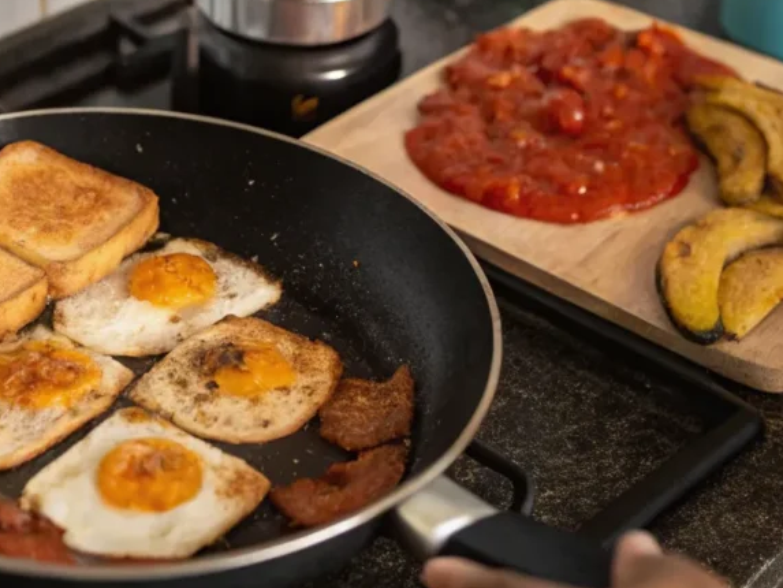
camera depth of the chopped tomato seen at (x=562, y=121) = 101 centimetres
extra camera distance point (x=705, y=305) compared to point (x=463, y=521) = 17 centimetres
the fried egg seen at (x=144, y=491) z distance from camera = 80 centimetres
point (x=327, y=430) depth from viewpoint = 84 centimetres
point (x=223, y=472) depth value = 82 centimetres
